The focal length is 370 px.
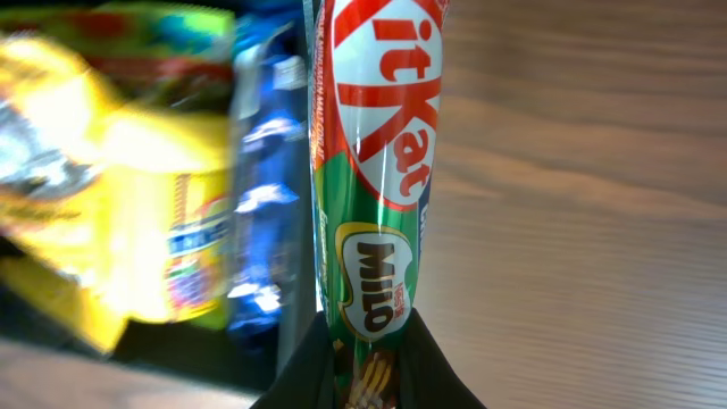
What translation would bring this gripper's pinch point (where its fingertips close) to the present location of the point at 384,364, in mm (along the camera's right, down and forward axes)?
(5, -5, -26)

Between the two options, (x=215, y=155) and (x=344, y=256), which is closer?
(x=344, y=256)

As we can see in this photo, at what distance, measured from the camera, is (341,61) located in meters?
0.056

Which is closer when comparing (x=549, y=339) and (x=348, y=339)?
(x=348, y=339)

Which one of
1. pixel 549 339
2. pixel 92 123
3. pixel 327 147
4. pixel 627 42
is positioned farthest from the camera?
pixel 549 339

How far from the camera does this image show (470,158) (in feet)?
0.671

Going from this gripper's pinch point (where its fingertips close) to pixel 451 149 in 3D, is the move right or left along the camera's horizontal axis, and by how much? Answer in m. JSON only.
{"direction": "right", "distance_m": 0.051}

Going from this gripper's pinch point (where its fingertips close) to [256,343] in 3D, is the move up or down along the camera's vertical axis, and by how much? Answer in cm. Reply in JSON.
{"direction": "down", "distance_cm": 3.5}

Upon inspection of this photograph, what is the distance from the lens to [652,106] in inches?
7.27

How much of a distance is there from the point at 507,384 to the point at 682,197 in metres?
0.154

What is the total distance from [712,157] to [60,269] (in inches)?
13.63

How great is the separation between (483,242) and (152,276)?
0.174 metres

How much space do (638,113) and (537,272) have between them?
0.329 ft

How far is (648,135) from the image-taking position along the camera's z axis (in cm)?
18.9

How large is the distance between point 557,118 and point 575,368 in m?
0.162

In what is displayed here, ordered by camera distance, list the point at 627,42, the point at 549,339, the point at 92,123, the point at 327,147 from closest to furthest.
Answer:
the point at 327,147 < the point at 92,123 < the point at 627,42 < the point at 549,339

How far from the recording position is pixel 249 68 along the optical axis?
0.512ft

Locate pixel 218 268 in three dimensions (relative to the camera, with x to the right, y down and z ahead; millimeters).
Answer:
(-65, 30, 169)

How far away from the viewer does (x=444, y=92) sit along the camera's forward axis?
196 mm

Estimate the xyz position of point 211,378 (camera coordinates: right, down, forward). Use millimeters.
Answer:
(-70, 83, 173)

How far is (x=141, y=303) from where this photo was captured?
16.6 centimetres

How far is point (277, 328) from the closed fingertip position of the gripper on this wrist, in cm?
8.9

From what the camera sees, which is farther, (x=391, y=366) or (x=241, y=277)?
(x=241, y=277)

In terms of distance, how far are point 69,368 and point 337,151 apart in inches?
14.29

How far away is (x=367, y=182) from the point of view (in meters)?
0.060

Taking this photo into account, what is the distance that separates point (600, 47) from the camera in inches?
7.08

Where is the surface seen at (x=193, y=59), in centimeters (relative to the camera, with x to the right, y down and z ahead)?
(-7.9, -6.8, 17.5)
